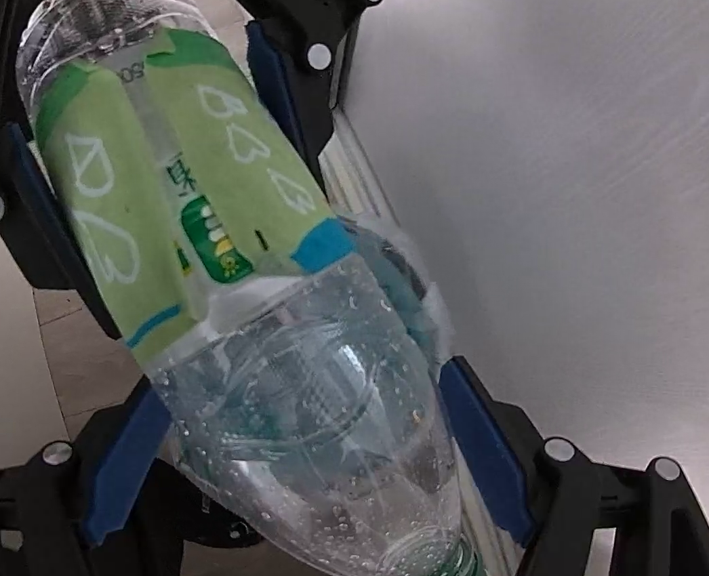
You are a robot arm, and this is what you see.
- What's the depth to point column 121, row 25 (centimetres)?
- 7.5 centimeters
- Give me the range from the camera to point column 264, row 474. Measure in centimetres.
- 9.2 centimeters
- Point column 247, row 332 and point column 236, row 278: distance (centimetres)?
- 1.2 centimeters
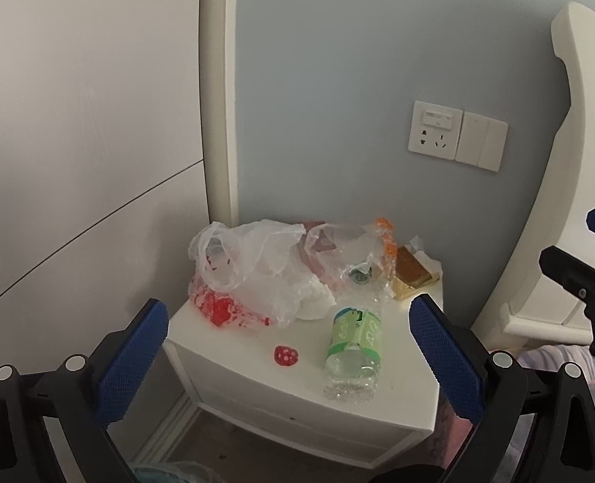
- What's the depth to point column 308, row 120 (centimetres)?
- 49.3 centimeters
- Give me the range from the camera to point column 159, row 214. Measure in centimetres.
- 48.0 centimeters
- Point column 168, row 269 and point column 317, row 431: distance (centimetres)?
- 39.7 centimeters
